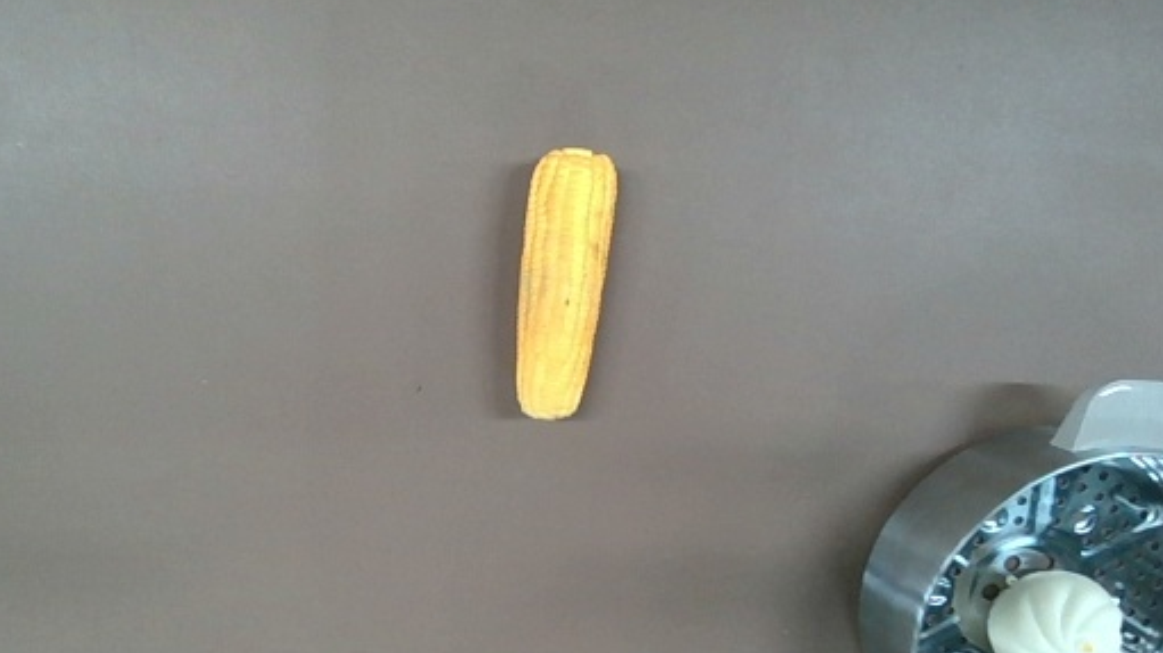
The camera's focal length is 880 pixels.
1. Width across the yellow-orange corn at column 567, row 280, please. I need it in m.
Around 0.05 m
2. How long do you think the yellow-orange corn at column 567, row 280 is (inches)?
Around 6 in
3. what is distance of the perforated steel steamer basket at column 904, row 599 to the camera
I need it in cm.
Around 54 cm
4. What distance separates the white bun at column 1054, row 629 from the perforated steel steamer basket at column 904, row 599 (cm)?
Around 11 cm
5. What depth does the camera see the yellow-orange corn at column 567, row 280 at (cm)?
Around 50 cm
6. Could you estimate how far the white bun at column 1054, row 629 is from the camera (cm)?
Around 56 cm
